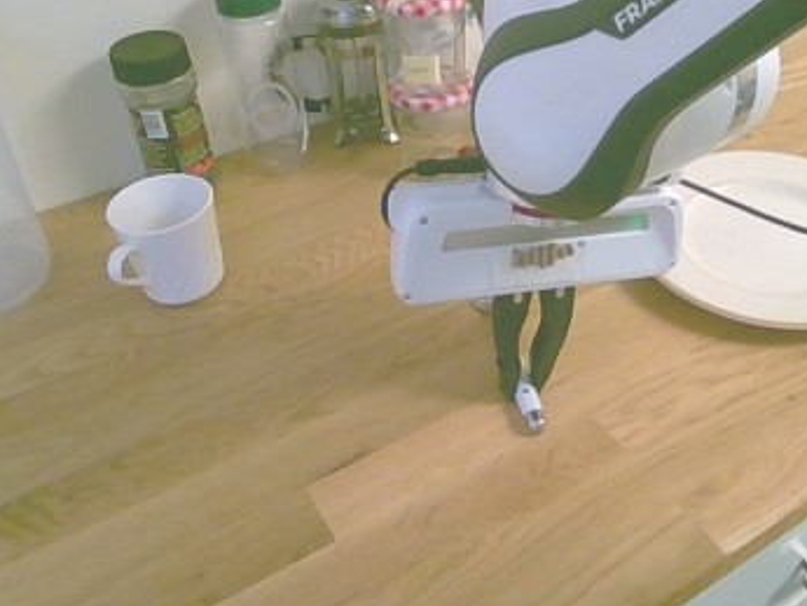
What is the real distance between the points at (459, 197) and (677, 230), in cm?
15.3
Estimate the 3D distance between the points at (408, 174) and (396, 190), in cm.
1.3
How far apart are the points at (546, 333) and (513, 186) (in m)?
0.24
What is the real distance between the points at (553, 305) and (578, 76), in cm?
27.4
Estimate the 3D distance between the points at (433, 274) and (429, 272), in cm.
0.4
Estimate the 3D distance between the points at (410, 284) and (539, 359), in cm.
12.4
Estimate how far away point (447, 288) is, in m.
0.60
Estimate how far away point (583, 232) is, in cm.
60.8
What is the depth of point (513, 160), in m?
0.42
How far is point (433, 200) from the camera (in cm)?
56.5
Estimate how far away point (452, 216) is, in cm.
57.1
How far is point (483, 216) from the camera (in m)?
0.58
